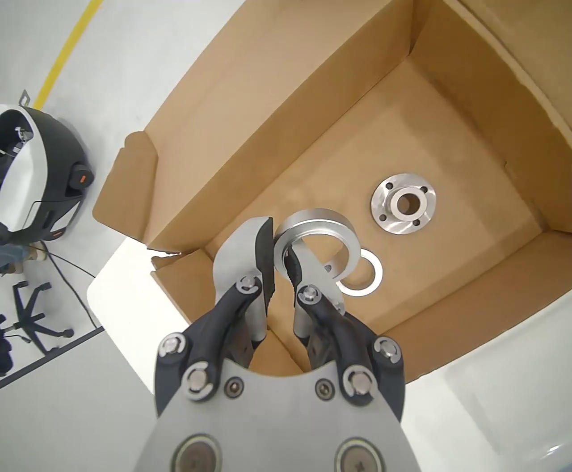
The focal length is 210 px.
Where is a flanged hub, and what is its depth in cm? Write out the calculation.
Location: (386, 206)
Endpoints: (370, 204), (435, 204)
Span in the image = 435 − 370 = 65 px
Actual span ≈ 5.7 cm
Depth = focal length × actual span / span in the image = 210 × 5.7 / 65 = 18.4 cm
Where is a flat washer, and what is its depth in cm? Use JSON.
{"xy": [377, 272], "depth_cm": 20.7}
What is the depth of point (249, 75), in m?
0.196
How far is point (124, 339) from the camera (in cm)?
33.7
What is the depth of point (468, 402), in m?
0.213
